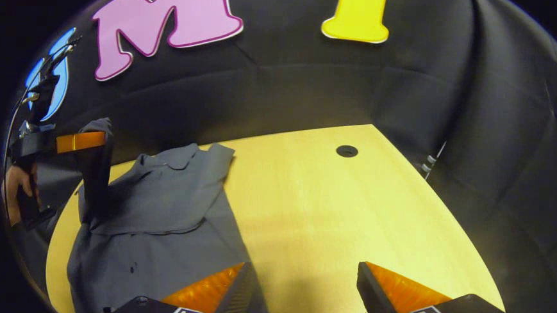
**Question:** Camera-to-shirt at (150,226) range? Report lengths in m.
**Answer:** about 0.324 meters

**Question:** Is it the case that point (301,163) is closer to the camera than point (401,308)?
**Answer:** no

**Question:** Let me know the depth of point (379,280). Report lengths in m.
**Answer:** about 0.091 meters

